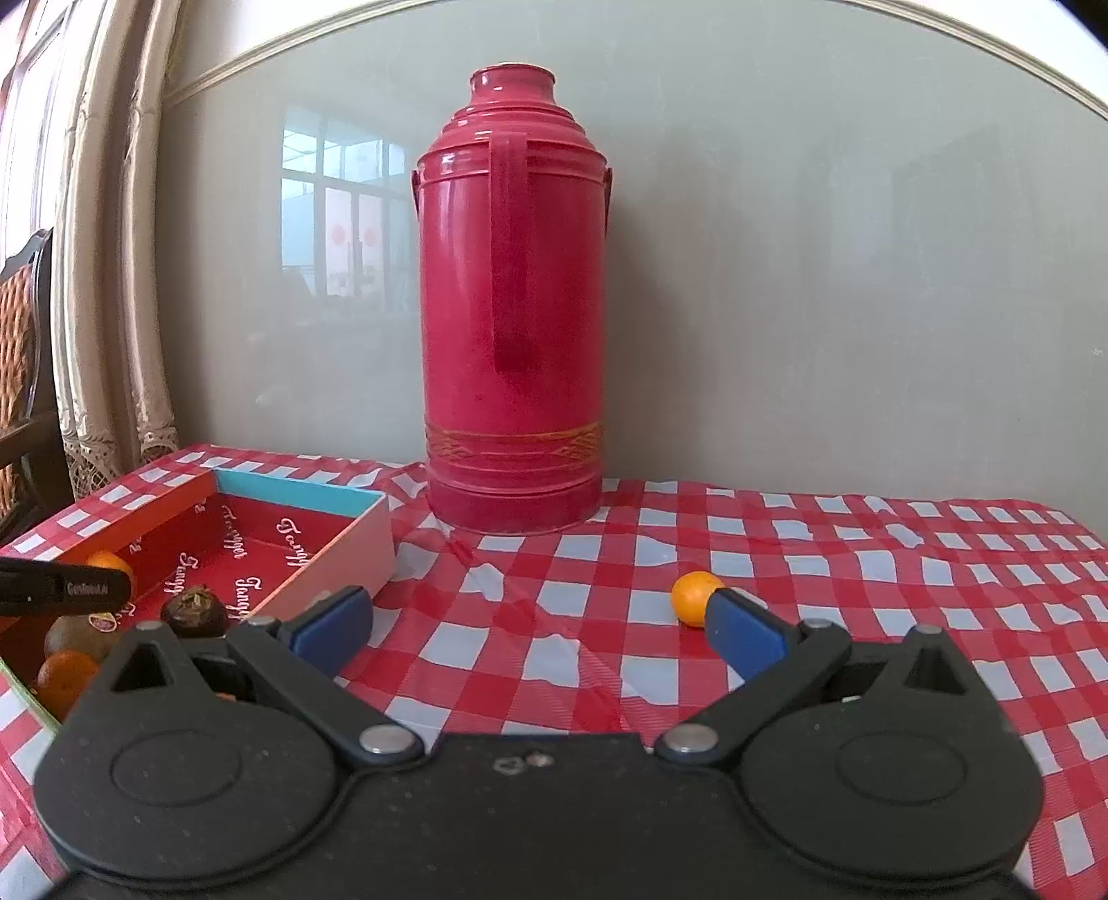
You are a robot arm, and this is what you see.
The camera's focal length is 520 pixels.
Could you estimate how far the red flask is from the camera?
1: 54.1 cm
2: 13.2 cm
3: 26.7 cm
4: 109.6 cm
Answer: 3
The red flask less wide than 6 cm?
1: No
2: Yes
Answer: 1
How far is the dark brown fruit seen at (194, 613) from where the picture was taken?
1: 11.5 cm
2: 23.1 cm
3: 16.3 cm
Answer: 2
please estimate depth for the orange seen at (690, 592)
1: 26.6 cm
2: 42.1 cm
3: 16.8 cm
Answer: 1
